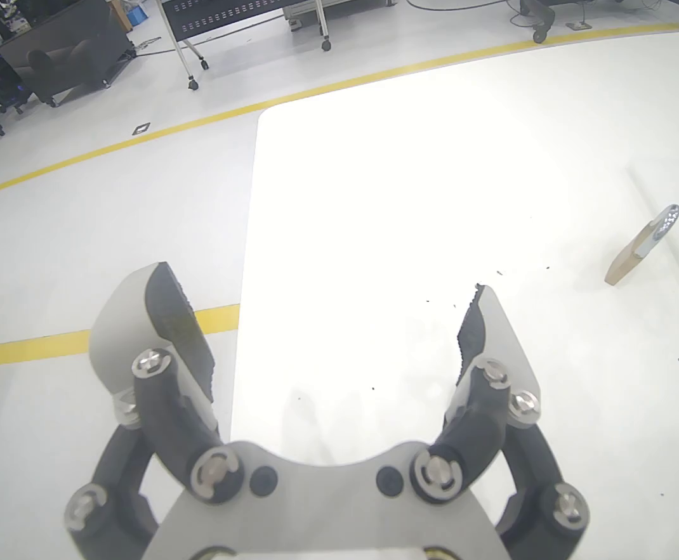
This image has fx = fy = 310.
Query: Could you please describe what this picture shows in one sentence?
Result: An open two-fingered gripper is held over a white table with a small tan and silver object at the right, in a room with yellow lines on the floor.
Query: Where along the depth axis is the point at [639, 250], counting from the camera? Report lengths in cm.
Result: 20 centimeters.
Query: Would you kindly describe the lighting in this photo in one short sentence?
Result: The lighting is very bright, with the white surface in the middle looking washed out.
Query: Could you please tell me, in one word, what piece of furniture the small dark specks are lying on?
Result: Table
